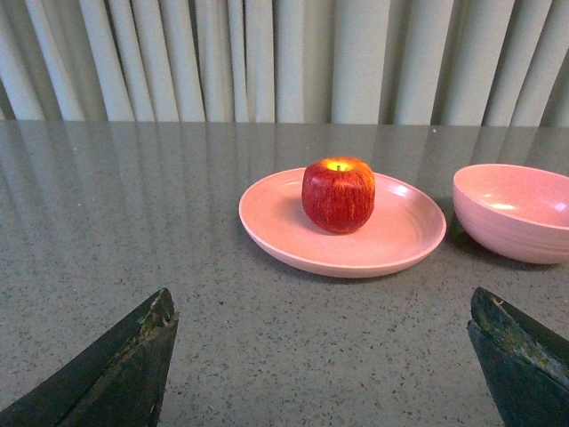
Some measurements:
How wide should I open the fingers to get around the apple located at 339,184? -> About 0.066 m
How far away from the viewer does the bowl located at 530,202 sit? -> About 0.372 m
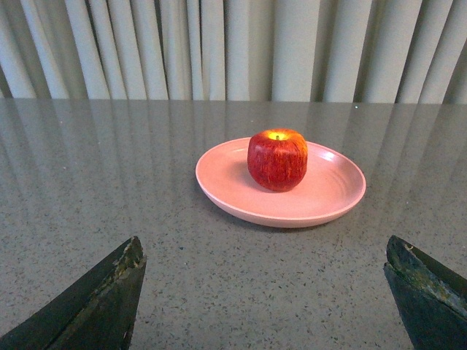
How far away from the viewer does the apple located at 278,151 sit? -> About 0.309 m
